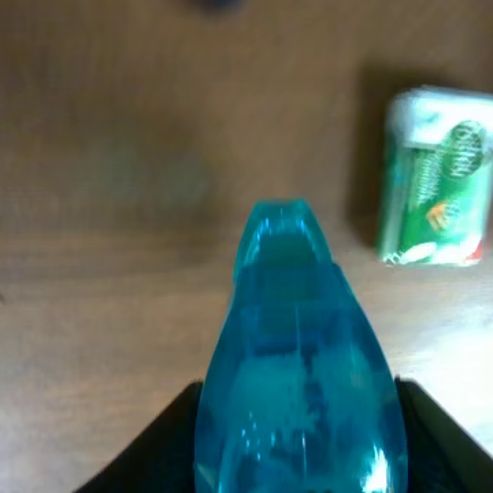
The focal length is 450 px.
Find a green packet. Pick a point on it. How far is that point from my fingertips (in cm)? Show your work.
Where the fingertips would meet: at (303, 404), depth ≈ 9.5 cm
Green packet: at (445, 122), depth ≈ 22.0 cm
Ahead = object depth - fingertip depth = 22.0 - 9.5 = 12.5 cm
Right of the fingertips ≈ 6.9 cm
Down from the fingertips ≈ -9.5 cm
Straight-line distance = sqrt(ahead^2 + right^2 + down^2) = sqrt(12.5^2 + 6.9^2 + (-9.5)^2) = 17.1 cm
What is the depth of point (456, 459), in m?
0.06
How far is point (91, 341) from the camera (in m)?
0.23
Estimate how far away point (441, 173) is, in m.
0.23
